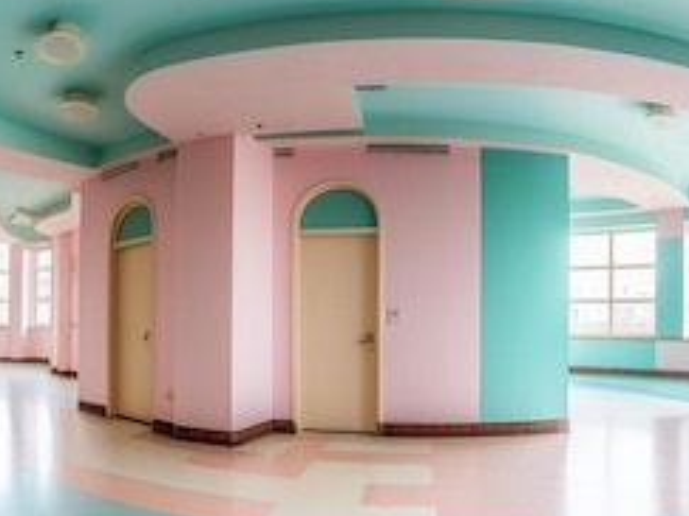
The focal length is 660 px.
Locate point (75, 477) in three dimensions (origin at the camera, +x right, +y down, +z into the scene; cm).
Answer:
(-171, 148, 475)

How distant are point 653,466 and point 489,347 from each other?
2076 millimetres

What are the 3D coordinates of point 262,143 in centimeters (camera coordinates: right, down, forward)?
(-67, -106, 646)

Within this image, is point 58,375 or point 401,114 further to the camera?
point 58,375

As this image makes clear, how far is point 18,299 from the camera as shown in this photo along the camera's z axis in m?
15.6

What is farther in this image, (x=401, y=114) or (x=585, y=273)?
(x=585, y=273)

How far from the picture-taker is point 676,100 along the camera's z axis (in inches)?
184

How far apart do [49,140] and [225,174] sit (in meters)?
2.16

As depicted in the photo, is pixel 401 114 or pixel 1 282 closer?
pixel 401 114

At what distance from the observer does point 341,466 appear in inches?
192

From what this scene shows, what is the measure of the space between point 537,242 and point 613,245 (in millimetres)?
5414

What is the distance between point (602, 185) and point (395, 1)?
5.20m

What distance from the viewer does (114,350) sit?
312 inches

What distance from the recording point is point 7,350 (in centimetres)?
1567

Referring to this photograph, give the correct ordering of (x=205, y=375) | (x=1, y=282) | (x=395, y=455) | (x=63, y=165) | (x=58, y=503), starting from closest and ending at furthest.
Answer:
1. (x=58, y=503)
2. (x=395, y=455)
3. (x=205, y=375)
4. (x=63, y=165)
5. (x=1, y=282)

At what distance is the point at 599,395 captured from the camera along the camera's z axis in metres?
8.04

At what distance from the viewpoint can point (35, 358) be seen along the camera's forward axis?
614 inches

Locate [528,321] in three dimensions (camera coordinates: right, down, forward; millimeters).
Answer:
(1839, 625, 6130)

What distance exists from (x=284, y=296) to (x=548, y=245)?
263 centimetres

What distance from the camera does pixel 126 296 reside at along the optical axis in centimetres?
799

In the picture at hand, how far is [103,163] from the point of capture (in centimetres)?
774

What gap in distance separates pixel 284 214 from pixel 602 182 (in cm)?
409

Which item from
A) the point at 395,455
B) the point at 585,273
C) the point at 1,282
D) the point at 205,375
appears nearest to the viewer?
the point at 395,455
